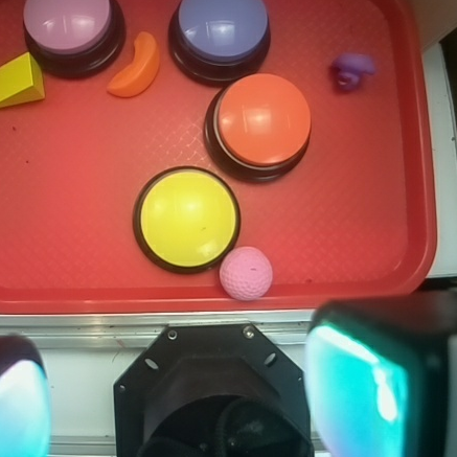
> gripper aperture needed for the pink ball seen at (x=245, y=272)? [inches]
Somewhere near 1.6 in.
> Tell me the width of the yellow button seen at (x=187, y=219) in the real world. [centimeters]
8.3 cm or so.
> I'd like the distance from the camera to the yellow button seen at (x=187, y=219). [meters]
About 0.259 m from the camera.
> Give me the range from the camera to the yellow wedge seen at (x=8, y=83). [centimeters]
About 27.2 cm.
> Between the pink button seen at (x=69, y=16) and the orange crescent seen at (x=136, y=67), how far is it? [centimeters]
Somewhere around 6.3 cm.
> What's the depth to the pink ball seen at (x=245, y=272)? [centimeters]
That's 26.4 cm.
